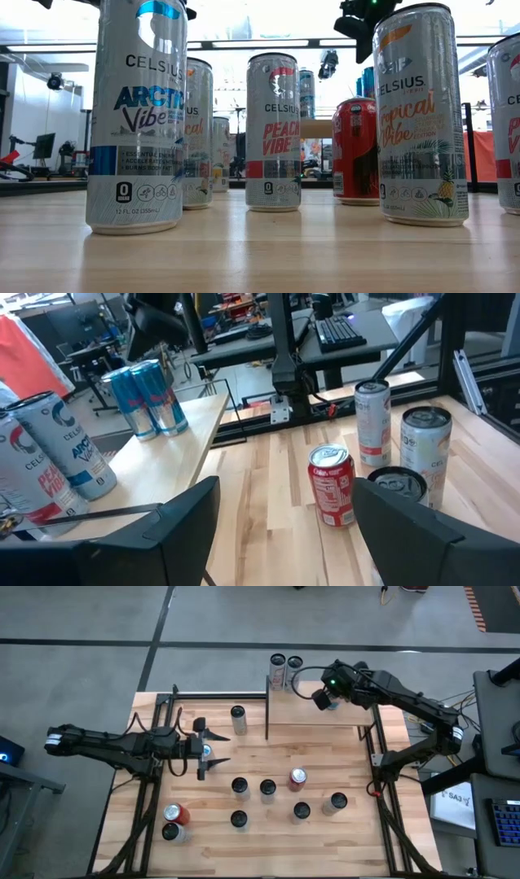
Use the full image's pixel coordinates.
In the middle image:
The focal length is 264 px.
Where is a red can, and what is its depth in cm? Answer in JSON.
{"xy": [331, 486], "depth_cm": 36.3}
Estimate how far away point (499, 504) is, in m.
0.374
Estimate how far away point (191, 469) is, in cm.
39.0
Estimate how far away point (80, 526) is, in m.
0.333
